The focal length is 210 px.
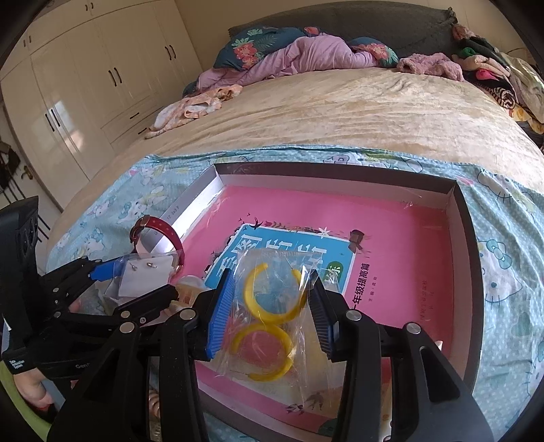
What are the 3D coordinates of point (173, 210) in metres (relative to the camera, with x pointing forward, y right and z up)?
(0.234, -0.117, 0.016)

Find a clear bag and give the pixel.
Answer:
(269, 316)

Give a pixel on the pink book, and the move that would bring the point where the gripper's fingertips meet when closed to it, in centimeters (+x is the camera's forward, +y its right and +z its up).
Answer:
[391,231], offset (3.8, 10.9, 2.9)

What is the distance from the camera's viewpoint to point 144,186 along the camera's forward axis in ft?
1.29

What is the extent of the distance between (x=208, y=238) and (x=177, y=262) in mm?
48

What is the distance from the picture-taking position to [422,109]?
35.0 cm

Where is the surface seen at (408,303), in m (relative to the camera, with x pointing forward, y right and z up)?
(0.120, 0.101, -0.058)

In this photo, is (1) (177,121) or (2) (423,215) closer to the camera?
(2) (423,215)

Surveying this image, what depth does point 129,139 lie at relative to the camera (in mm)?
1693

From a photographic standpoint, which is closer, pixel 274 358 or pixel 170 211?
pixel 274 358

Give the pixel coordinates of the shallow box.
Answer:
[469,238]

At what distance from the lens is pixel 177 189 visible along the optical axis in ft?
1.07

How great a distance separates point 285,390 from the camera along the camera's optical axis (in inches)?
4.11

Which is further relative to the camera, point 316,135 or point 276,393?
point 316,135

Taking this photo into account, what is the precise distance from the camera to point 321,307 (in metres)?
0.09

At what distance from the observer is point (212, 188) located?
0.28 meters

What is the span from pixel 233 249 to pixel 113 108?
2.27 m

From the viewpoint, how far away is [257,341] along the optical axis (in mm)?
116

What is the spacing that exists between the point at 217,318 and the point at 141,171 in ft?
1.77

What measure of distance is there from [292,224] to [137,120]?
233.5cm
